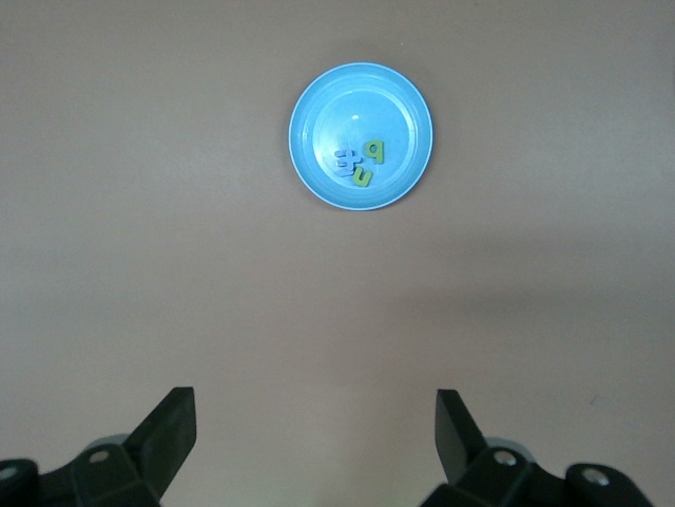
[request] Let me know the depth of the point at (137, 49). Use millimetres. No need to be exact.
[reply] around 588 mm
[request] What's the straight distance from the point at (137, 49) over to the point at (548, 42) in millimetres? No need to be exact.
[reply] around 580 mm
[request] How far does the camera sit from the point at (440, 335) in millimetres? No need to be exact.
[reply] around 623 mm
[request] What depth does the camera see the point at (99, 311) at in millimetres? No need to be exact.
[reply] around 654 mm
